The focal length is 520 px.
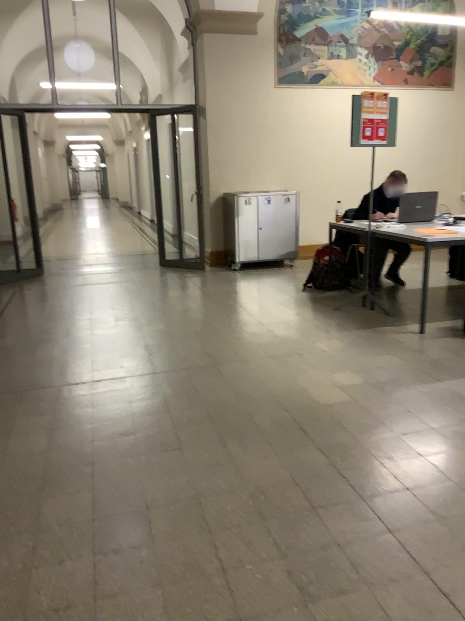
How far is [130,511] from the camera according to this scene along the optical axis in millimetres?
1938

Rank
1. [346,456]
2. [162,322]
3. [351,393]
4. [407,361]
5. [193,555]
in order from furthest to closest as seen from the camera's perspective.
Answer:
1. [162,322]
2. [407,361]
3. [351,393]
4. [346,456]
5. [193,555]

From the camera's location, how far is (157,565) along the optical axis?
167 centimetres

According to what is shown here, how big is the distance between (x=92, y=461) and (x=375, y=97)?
3632mm

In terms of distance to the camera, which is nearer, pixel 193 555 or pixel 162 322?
pixel 193 555

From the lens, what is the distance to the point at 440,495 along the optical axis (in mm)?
1987

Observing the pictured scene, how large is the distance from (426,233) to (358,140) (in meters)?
0.94

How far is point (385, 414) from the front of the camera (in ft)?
8.69

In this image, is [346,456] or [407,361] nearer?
[346,456]

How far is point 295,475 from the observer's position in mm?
2143

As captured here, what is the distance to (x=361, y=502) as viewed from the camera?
1.95m

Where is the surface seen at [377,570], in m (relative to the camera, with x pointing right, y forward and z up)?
(0.46, 1.62, -0.83)

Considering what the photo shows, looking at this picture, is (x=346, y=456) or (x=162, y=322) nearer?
(x=346, y=456)

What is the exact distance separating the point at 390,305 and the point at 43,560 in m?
3.70

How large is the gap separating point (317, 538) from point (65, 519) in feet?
3.01

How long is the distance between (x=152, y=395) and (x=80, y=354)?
971 mm

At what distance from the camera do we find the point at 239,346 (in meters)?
3.75

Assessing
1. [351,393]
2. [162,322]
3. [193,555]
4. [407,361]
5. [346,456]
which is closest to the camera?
[193,555]

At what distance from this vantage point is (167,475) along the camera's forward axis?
2.17 m

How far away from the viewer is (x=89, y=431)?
2566 millimetres

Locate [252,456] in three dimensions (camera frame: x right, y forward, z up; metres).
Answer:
(0.09, 2.30, -0.68)

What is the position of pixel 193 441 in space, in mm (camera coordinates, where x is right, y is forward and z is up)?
(-179, 2443, -651)

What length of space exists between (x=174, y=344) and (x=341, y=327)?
4.39 feet
